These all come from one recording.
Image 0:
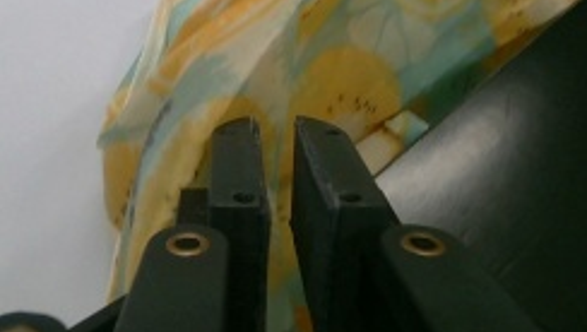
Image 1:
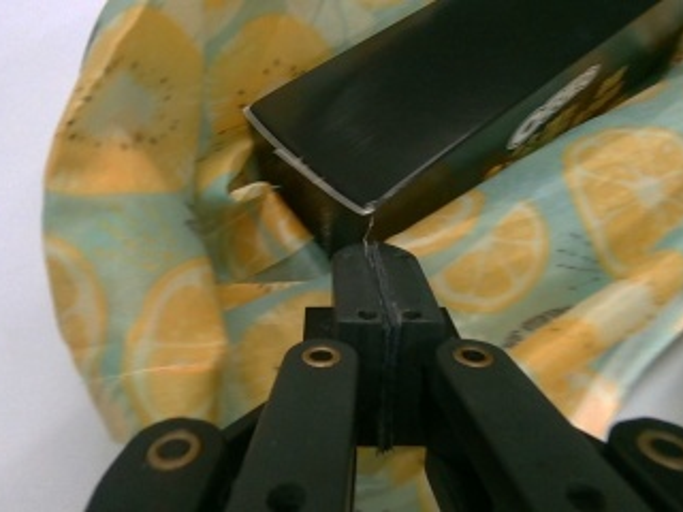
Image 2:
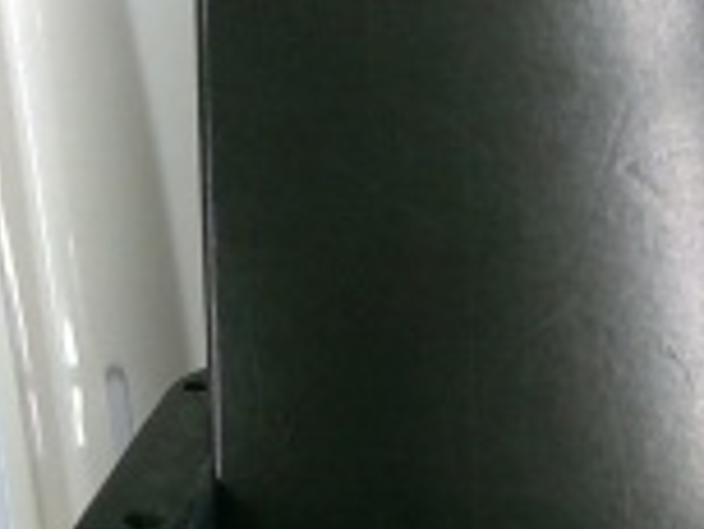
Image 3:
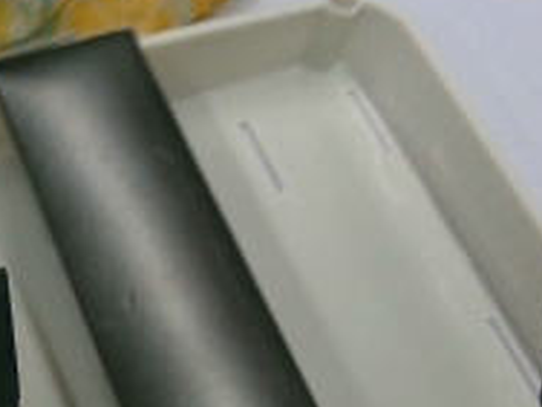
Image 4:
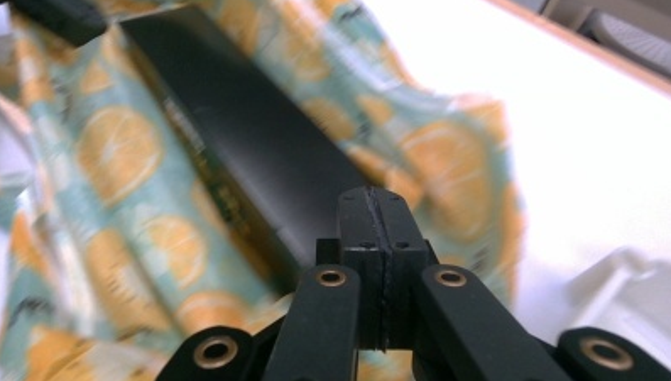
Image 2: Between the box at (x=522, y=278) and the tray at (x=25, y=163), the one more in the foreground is the box.
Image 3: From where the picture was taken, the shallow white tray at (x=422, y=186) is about 10.7 in away.
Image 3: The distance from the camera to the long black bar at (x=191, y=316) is 6.5 in.
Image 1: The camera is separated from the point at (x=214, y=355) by 3.3 in.
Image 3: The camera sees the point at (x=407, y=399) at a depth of 9.0 in.
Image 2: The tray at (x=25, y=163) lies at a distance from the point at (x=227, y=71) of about 5.0 in.
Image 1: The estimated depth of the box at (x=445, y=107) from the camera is 4.9 in.
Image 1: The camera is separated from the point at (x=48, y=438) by 5.1 in.
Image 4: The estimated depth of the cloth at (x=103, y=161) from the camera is 6.3 in.
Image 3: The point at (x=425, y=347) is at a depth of 9.5 in.
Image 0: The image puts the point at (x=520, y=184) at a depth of 4.8 in.
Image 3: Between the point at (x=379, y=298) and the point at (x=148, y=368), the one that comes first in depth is the point at (x=148, y=368).
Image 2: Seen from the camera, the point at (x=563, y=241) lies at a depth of 3.2 in.
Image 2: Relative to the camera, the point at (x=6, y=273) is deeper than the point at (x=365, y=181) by 4.5 in.
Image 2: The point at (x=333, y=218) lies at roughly 3.3 in from the camera.
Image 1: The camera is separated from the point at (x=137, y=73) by 4.3 in.
